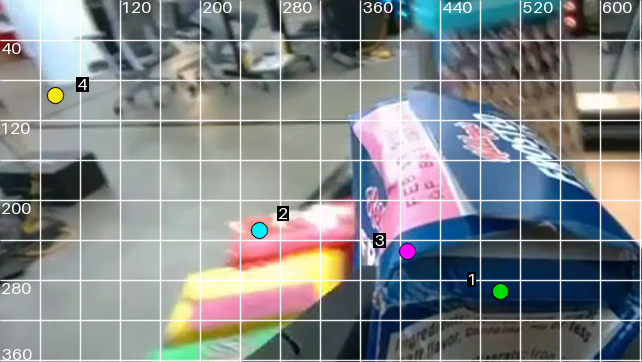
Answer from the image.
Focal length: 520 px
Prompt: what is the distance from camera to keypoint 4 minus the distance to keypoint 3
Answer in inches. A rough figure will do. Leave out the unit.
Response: 207

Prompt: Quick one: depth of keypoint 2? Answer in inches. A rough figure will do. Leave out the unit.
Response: 11

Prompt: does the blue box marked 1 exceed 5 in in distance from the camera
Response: no

